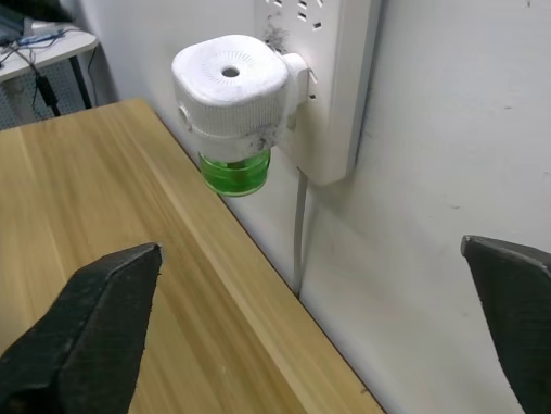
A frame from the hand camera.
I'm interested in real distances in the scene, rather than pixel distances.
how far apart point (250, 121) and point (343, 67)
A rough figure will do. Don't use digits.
six centimetres
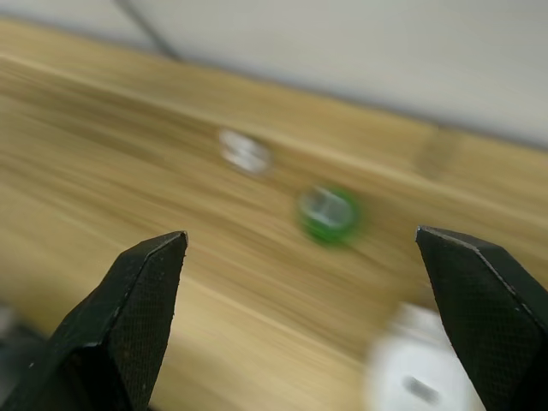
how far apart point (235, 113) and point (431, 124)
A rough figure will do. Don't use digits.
seventeen centimetres
